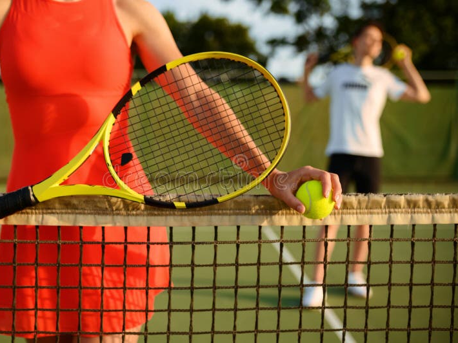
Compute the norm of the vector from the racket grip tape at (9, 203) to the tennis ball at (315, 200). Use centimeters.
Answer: ~49.0 cm.
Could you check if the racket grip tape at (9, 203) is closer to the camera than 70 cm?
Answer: No.
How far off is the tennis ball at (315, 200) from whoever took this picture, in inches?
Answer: ~50.7 in.
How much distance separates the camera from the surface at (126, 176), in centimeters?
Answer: ~137.5 cm.
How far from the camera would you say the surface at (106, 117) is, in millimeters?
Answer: ~1357 mm.
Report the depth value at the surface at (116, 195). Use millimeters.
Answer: ~1325 mm.
